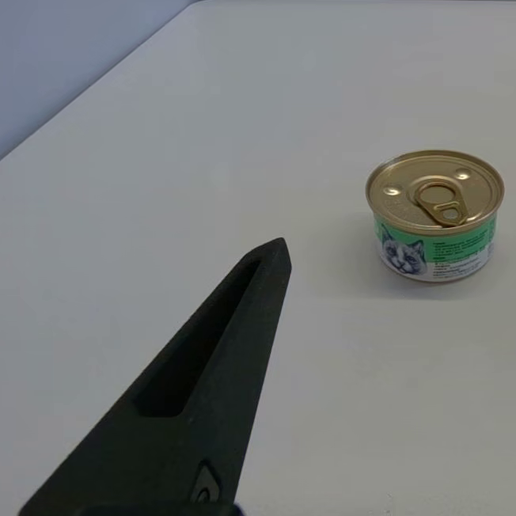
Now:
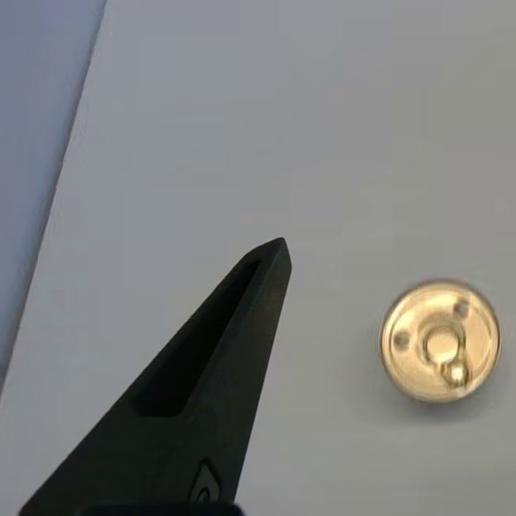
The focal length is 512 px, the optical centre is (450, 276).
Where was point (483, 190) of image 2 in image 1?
[492, 138]
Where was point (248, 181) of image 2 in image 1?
[261, 114]
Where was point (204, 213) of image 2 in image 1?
[210, 128]
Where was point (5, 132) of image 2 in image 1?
[47, 35]
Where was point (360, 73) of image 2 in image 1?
[388, 67]
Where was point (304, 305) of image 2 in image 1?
[289, 194]
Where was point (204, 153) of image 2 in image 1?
[226, 95]
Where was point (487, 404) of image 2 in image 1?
[477, 285]
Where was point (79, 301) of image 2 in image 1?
[49, 172]
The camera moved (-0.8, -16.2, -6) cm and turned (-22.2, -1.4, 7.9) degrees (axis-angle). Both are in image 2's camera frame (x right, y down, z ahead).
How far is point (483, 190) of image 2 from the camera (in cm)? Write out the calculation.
Same point in image 1: (492, 138)
Lens distortion: small
Corrected for the turn = (492, 138) rotated by (22.2, 1.4, -7.9) degrees = (476, -121)
Disparity in y = -121 - 190 = -311 px
Pixels from centre = -121 - 276 = -397 px
Depth = (focal length * move down - pixels from centre * move ahead) / disparity = (512 * (-16.2) - (-397) * (-6)) / (-311) = (-8294.4 - 2382) / (-311) = -10676.4 / (-311) = 34.3 cm
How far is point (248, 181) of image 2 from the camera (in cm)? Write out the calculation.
Same point in image 1: (261, 114)
Lens distortion: small
Corrected for the turn = (261, 114) rotated by (22.2, 1.4, -7.9) degrees = (194, -109)
Disparity in y = -109 - 181 = -290 px
Pixels from centre = -109 - 276 = -385 px
Depth = (focal length * move down - pixels from centre * move ahead) / disparity = (512 * (-16.2) - (-385) * (-6)) / (-290) = (-8294.4 - 2310) / (-290) = -10604.4 / (-290) = 36.6 cm
